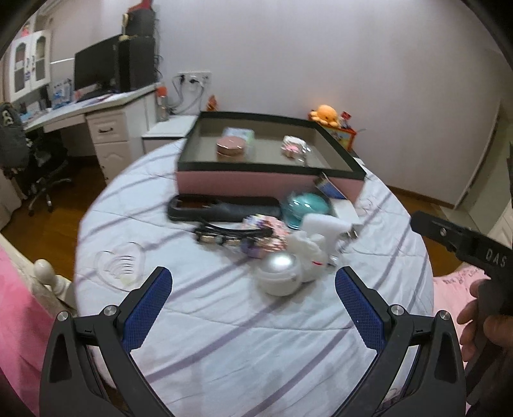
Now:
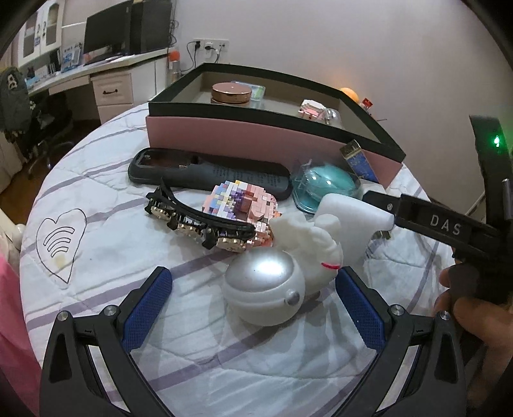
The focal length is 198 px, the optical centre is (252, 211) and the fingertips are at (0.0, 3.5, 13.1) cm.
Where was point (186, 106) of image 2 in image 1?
[204, 163]
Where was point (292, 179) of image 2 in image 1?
[282, 208]
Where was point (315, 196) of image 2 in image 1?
[298, 217]
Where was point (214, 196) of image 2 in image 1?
[245, 225]
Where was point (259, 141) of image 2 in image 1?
[256, 184]
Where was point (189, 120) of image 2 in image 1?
[207, 173]
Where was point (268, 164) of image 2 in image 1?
[264, 198]
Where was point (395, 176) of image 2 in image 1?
[360, 190]
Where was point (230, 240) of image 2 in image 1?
[258, 249]
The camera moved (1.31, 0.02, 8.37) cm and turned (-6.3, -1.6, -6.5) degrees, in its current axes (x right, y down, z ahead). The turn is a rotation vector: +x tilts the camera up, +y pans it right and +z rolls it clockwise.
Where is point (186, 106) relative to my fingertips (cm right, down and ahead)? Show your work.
Same point in image 1: (204, 163)
Lens distortion: too large to triangulate
Depth by eye: about 14.6 cm
Right of the camera: about -5.6 cm
Down from the camera: about -9.0 cm
Offset = (right, down, depth) - fingertips = (-5.6, -9.0, 14.6) - (0.0, 3.5, 13.1) = (-5.6, -12.5, 1.5) cm
Is that point where the fingertips would close? no
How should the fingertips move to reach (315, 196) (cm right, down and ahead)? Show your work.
Same point in image 1: (298, 217)
Lens distortion: too large to triangulate
Depth by eye: about 16.3 cm
Right of the camera: about 5.4 cm
Down from the camera: about -1.2 cm
Offset = (right, down, depth) - fingertips = (5.4, -1.2, 16.3) - (0.0, 3.5, 13.1) = (5.4, -4.7, 3.2) cm
Is that point where the fingertips would close? no
